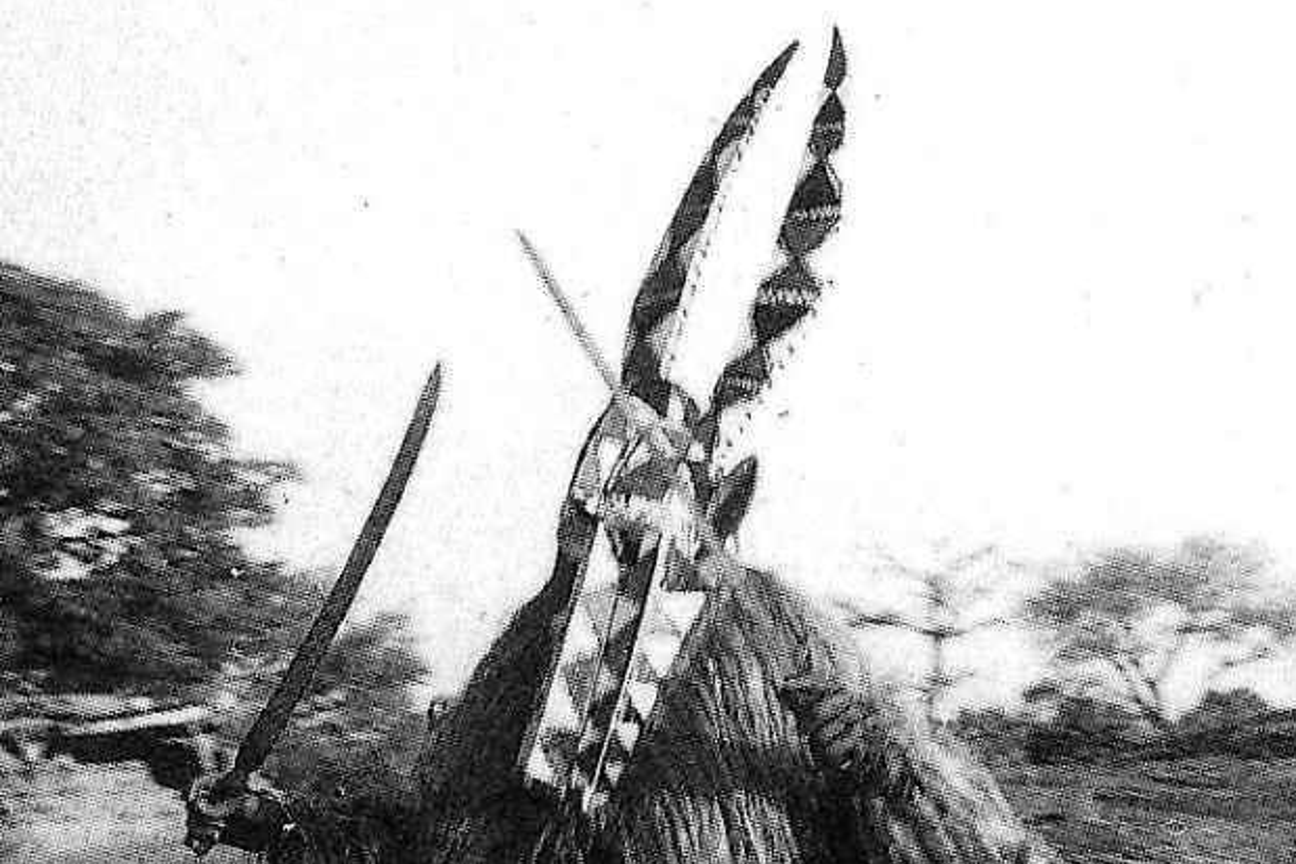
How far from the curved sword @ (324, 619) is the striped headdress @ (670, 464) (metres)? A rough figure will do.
They're about 0.48 metres apart.
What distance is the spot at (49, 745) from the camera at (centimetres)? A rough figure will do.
About 387 centimetres.
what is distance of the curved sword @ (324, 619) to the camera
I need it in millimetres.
That's 3782 millimetres.
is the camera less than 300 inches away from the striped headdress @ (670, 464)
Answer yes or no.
Yes.
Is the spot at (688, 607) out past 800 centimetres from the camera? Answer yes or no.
No.
